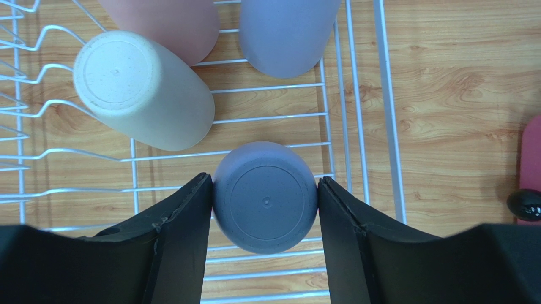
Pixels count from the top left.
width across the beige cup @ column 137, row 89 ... 62 mm
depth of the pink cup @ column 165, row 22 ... 195 mm
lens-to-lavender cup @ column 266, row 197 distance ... 136 mm
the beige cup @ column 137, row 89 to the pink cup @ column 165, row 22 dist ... 70 mm
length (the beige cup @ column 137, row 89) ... 115 mm
